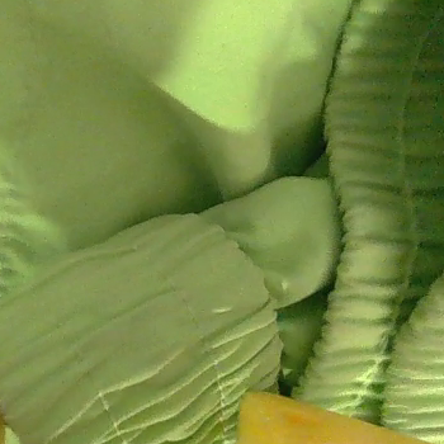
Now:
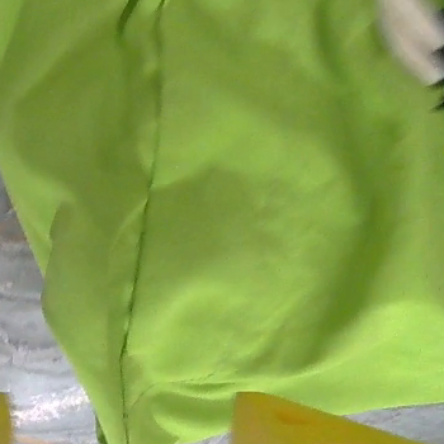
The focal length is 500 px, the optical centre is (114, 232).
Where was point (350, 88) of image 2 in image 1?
out of view
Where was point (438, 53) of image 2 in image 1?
out of view
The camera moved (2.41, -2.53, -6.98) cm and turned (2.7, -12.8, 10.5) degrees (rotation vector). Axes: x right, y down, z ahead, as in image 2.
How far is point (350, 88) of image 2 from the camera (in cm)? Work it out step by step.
Match in image 1: out of view, so can't triangulate
Depth ~ 12.4 cm
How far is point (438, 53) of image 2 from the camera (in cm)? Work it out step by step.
Match in image 1: out of view, so can't triangulate
Depth ~ 11.1 cm
